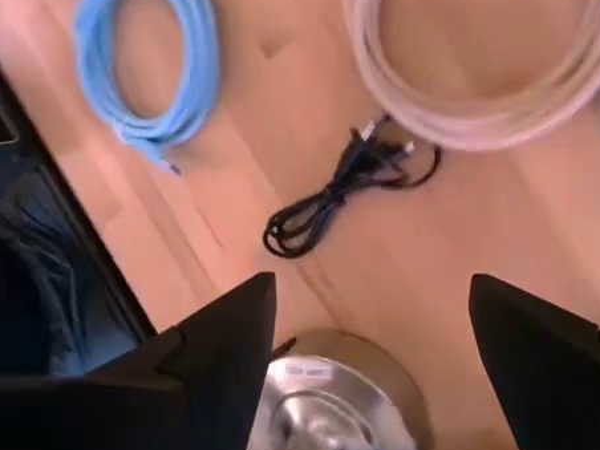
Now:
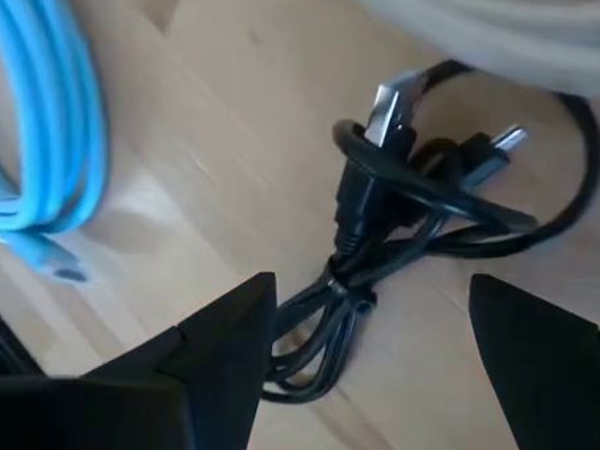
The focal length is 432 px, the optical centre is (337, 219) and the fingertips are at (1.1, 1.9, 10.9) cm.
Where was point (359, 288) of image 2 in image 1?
[339, 196]
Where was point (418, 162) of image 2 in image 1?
[377, 149]
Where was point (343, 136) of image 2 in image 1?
[354, 132]
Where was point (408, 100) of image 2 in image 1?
[374, 124]
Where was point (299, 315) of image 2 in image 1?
[308, 206]
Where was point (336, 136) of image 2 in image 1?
[350, 131]
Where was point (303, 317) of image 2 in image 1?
[305, 209]
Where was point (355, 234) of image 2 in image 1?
[344, 171]
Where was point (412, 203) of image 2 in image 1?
[369, 163]
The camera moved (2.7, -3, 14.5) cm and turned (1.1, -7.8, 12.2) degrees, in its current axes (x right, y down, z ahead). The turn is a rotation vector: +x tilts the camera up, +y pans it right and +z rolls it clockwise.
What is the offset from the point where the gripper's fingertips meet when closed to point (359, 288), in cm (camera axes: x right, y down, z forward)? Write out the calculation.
Same point in image 1: (339, 196)
Lens distortion: small
Corrected for the turn = (339, 196) rotated by (-1.1, 7.8, -12.2) degrees = (394, 198)
Shift in y = 198 - 288 = -90 px
Pixels from centre = 198 - 219 = -21 px
Depth = (focal length * move down - pixels from centre * move ahead) / shift = (432 * (-3) - (-21) * 14.5) / (-90) = (-1296 - (-304.5)) / (-90) = -991.5 / (-90) = 11.0 cm
Right of the camera = (x - centre x) * depth / focal length = (359 - 337) * 11.0 / 432 = 0.6 cm
Down from the camera = (y - centre y) * depth / focal length = (288 - 219) * 11.0 / 432 = 1.8 cm
Offset = (right, down, depth) - fingertips = (0.6, 1.8, 11.0) - (1.1, 1.9, 10.9) = (-0.5, -0.1, 0.1) cm
Between the fingers? yes
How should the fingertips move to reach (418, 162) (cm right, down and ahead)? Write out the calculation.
Same point in image 1: (377, 149)
Lens distortion: small, but the parallax is too slight for a reliable depth
Estimated depth ≈ 9.9 cm
Right of the camera = (x - centre x) * depth / focal length = (418 - 337) * 9.9 / 432 = 1.9 cm
Down from the camera = (y - centre y) * depth / focal length = (162 - 219) * 9.9 / 432 = -1.3 cm
Offset = (right, down, depth) - fingertips = (1.9, -1.3, 9.9) - (1.1, 1.9, 10.9) = (0.8, -3.2, -1.0) cm
Between the fingers? no
